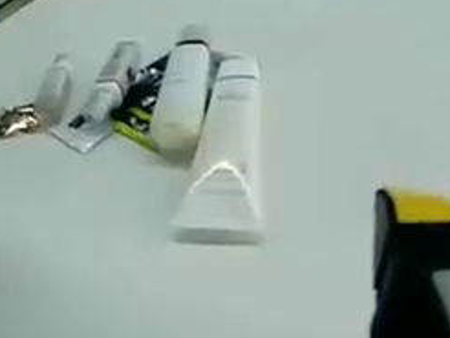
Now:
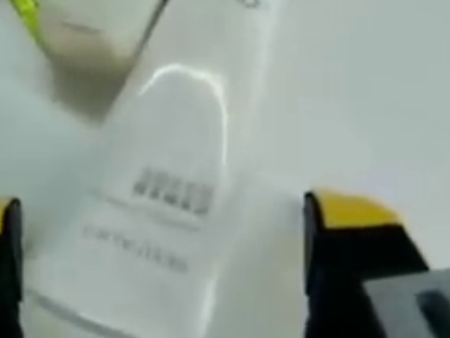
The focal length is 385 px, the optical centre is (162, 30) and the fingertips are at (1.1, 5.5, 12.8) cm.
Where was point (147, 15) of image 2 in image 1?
[201, 116]
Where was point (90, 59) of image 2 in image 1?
[180, 140]
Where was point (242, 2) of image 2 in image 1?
[239, 99]
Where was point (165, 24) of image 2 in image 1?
[209, 118]
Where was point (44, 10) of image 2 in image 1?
[155, 124]
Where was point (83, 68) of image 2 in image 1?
[177, 148]
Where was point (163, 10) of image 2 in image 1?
[207, 113]
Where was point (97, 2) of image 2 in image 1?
[179, 114]
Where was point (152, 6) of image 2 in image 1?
[202, 113]
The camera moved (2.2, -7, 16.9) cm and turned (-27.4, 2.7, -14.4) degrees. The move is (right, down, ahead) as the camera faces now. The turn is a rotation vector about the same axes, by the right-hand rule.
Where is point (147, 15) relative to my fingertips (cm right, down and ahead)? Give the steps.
In image 1: (201, 116)
Lens distortion: small
With the camera's turn undone = (201, 116) rotated by (27.4, -2.7, 14.4) degrees = (184, -65)
Disparity in y = -65 - 15 = -80 px
Pixels from centre = -65 - 30 = -95 px
Depth = (focal length · move down - pixels from centre · move ahead) / disparity = (385 · (-7) - (-95) · 16.9) / (-80) = (-2695 - (-1605.5)) / (-80) = -1089.5 / (-80) = 13.6 cm
Right of the camera = (x - centre x) · depth / focal length = (147 - 162) · 13.6 / 385 = -0.5 cm
Down from the camera = (y - centre y) · depth / focal length = (15 - 30) · 13.6 / 385 = -0.5 cm
Offset = (right, down, depth) - fingertips = (-0.5, -0.5, 13.6) - (1.1, 5.5, 12.8) = (-1.6, -6.0, 0.8) cm
Between the fingers? no
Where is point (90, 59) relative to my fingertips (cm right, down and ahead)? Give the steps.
In image 1: (180, 140)
Lens distortion: small
With the camera's turn undone = (180, 140) rotated by (27.4, -2.7, 14.4) degrees = (157, -47)
Disparity in y = -47 - 59 = -106 px
Pixels from centre = -47 - 30 = -77 px
Depth = (focal length · move down - pixels from centre · move ahead) / disparity = (385 · (-7) - (-77) · 16.9) / (-106) = (-2695 - (-1301.3)) / (-106) = -1393.7 / (-106) = 13.1 cm
Right of the camera = (x - centre x) · depth / focal length = (90 - 162) · 13.1 / 385 = -2.4 cm
Down from the camera = (y - centre y) · depth / focal length = (59 - 30) · 13.1 / 385 = 1.0 cm
Offset = (right, down, depth) - fingertips = (-2.4, 1.0, 13.1) - (1.1, 5.5, 12.8) = (-3.5, -4.5, 0.3) cm
Between the fingers? no
